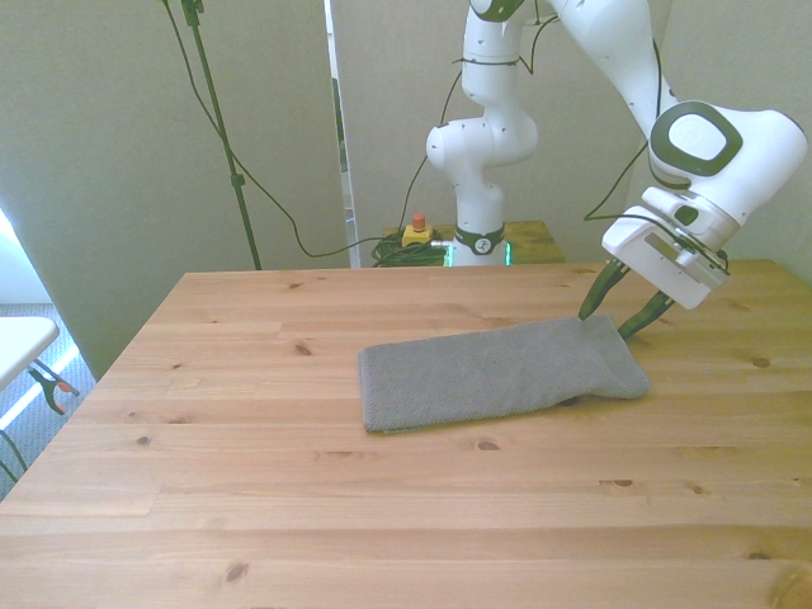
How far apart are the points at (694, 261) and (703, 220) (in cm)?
7.9
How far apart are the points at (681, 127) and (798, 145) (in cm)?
13.1
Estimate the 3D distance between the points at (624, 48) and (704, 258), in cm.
32.5
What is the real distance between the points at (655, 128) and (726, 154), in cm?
9.4
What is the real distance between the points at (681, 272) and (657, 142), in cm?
18.2
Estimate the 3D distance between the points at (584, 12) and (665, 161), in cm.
24.3
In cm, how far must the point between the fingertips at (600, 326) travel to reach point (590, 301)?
5.6
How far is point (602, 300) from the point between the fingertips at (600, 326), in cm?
5.8
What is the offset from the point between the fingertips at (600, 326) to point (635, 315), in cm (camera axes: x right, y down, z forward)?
5.5, -1.7, 0.8
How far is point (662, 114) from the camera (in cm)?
65.9
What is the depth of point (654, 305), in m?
0.729
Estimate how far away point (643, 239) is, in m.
0.654
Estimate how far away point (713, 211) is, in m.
0.631
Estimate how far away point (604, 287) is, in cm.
69.4
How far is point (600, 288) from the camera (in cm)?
70.0
